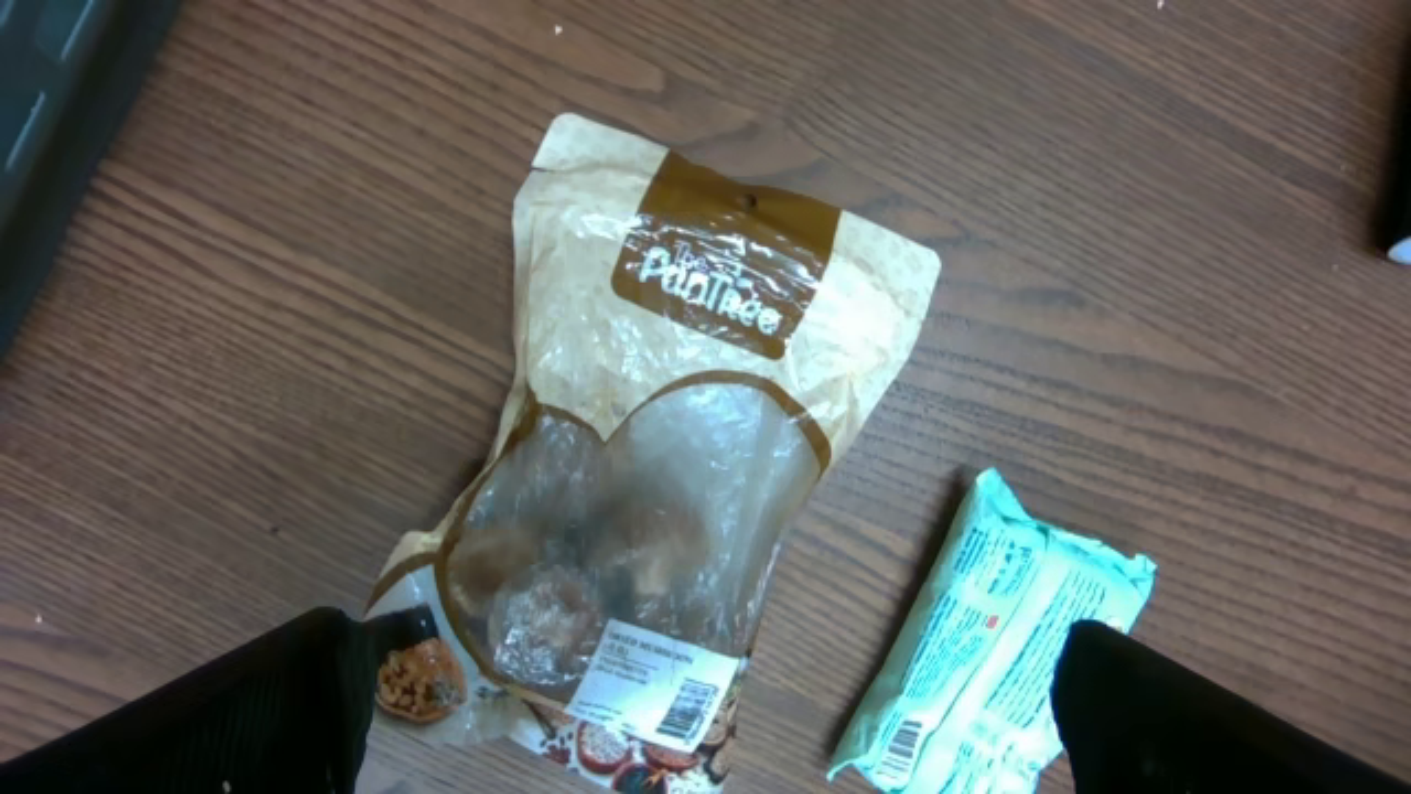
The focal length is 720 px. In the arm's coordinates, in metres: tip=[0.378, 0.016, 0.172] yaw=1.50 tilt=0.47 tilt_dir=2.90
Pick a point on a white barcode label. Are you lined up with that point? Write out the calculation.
White barcode label: at (653, 684)
Spot straight below the gripper: (666, 501)
Error right in the picture ≈ -0.004 m
Error up in the picture ≈ -0.059 m
Picture right, in the arm's axes = (cos(yaw), sin(yaw)) = (cos(1.50), sin(1.50)) = (0.071, 0.997)
Picture up, in the arm's axes = (-sin(yaw), cos(yaw)) = (-0.997, 0.071)
Move = error right × picture right + error up × picture up = -0.004 × (0.071, 0.997) + (-0.059) × (-0.997, 0.071) = (0.059, -0.008) m
Target = tip + move = (0.378, 0.016) + (0.059, -0.008) = (0.437, 0.008) m
Length of the move = √(0.059² + (-0.008)²) = 0.060 m
Lined up (within 0.02 m)? 0.060 ≥ 0.02, so no
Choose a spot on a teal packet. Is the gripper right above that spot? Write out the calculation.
Teal packet: at (953, 731)
Spot straight below the gripper: (666, 501)
Error right in the picture ≈ 0.106 m
Error up in the picture ≈ -0.086 m
Picture right, in the arm's axes = (cos(yaw), sin(yaw)) = (cos(1.50), sin(1.50)) = (0.071, 0.997)
Picture up, in the arm's axes = (-sin(yaw), cos(yaw)) = (-0.997, 0.071)
Move = error right × picture right + error up × picture up = 0.106 × (0.071, 0.997) + (-0.086) × (-0.997, 0.071) = (0.093, 0.100) m
Target = tip + move = (0.378, 0.016) + (0.093, 0.100) = (0.471, 0.116) m
Length of the move = √(0.093² + 0.100²) = 0.137 m
Lined up (within 0.02 m)? 0.137 ≥ 0.02, so no
